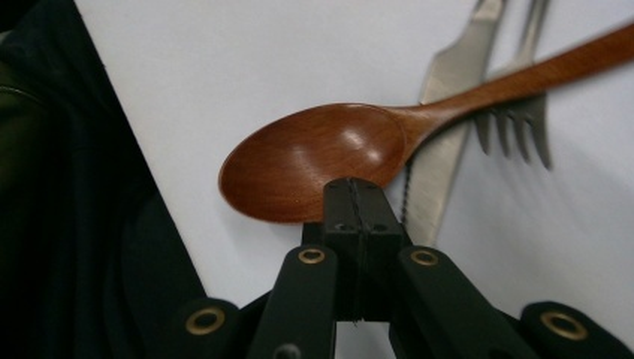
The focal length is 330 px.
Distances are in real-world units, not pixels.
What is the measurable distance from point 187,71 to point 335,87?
0.075m

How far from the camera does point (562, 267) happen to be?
98 mm

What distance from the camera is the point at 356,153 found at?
10.2 centimetres

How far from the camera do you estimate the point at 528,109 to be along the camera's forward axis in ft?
0.396

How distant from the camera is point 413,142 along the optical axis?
0.099 m

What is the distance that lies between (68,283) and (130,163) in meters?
0.084

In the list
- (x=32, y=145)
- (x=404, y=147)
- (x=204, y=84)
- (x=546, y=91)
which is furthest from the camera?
(x=32, y=145)

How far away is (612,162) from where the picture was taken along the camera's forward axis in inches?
4.23

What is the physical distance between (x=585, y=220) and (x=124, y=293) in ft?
0.732

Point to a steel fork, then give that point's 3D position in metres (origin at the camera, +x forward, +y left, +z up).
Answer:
(524, 112), at (0.120, -0.077, 0.025)

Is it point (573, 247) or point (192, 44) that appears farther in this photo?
point (192, 44)

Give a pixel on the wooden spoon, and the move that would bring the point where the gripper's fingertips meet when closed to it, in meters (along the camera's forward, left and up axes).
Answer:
(314, 160), offset (-0.008, 0.009, 0.013)

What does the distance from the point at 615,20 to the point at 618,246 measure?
0.310 ft

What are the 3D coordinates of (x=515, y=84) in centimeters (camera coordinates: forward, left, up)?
(11.9, -7.3, 3.5)

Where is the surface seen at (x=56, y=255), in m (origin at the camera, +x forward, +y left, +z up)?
(0.194, 0.157, -0.046)

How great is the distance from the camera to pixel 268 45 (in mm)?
156

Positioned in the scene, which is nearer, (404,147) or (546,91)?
(404,147)

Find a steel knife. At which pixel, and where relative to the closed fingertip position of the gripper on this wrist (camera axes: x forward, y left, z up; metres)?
(438, 171), offset (0.004, -0.035, 0.009)

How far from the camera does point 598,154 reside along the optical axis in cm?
10.9

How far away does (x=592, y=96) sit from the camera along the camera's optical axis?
118 millimetres
